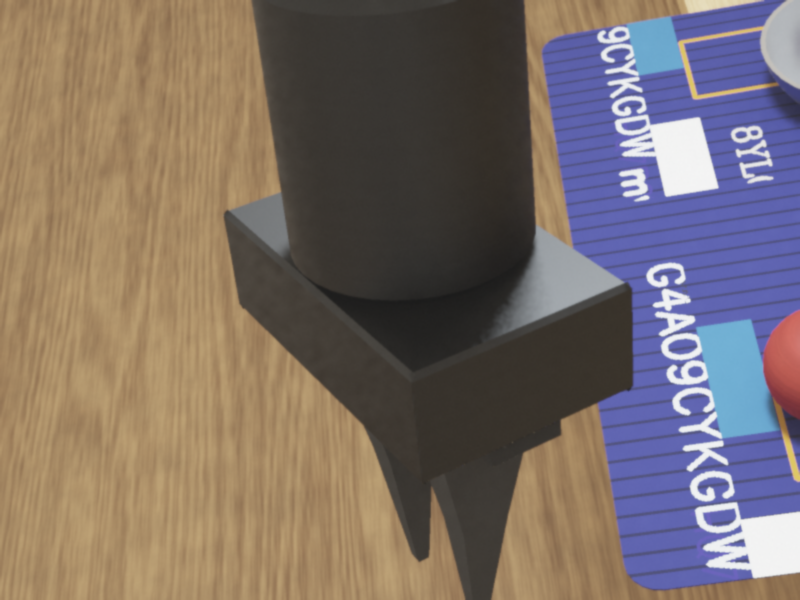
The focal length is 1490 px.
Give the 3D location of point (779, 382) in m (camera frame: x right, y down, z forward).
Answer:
(0.193, 0.042, 0.756)

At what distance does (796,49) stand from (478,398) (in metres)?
0.70

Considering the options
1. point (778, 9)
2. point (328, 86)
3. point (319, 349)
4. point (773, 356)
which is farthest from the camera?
point (778, 9)

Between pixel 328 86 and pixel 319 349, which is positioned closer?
pixel 328 86

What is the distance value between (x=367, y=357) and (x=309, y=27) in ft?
0.25

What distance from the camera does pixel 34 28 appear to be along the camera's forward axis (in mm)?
2550

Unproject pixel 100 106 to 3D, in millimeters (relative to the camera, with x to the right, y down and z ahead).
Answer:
(-476, -308, 2364)

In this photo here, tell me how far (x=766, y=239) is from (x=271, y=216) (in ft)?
1.81

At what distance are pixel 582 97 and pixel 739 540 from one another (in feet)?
1.18

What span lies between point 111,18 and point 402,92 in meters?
2.31

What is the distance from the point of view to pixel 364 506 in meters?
1.74

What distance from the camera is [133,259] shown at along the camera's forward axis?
6.909ft

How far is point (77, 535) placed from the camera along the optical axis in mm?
1792

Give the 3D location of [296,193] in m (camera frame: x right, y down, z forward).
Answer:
(-0.023, -0.024, 0.336)

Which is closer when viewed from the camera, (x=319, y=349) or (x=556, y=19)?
(x=319, y=349)

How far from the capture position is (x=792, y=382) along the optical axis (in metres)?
0.75

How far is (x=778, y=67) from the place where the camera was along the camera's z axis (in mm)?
940

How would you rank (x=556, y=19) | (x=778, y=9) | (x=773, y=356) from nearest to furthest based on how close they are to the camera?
(x=773, y=356) < (x=778, y=9) < (x=556, y=19)

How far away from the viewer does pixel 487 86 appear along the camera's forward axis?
316 millimetres

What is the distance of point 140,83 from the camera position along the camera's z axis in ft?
7.83

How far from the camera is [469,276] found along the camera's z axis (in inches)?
13.24

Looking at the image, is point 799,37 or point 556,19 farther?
point 556,19

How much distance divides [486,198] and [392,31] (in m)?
0.05
